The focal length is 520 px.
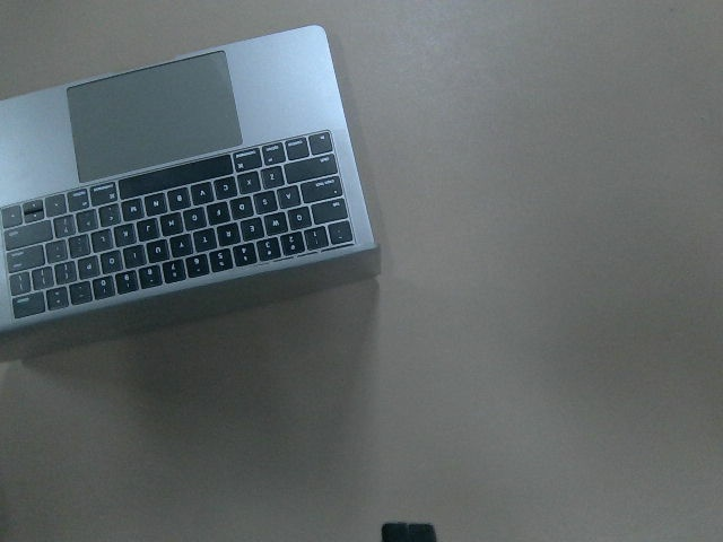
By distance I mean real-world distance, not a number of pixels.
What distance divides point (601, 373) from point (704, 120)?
0.709ft

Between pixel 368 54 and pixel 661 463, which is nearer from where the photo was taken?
pixel 661 463

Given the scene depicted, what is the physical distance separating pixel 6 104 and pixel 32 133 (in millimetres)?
37

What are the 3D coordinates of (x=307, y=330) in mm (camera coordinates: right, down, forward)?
(-42, 47, 402)

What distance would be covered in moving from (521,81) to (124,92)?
1.060ft

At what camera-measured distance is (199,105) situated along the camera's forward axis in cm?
42.2

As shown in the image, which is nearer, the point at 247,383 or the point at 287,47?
the point at 247,383

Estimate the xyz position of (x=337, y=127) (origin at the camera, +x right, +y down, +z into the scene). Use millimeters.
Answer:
(-20, -113, 414)

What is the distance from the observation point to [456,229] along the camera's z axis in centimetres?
40.7

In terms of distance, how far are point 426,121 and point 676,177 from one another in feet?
0.650

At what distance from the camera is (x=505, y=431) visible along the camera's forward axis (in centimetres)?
38.5

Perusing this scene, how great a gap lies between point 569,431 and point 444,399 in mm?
94

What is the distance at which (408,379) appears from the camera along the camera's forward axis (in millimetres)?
393

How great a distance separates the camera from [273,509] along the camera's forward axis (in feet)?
1.266

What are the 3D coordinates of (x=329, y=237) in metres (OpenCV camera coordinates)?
(-0.026, -0.024, 0.403)

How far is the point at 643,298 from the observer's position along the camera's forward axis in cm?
39.3

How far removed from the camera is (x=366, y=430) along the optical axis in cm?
39.0

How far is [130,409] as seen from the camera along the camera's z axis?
40.2 centimetres

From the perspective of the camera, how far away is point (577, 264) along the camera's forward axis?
399mm

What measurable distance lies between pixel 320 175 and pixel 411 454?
0.223 meters
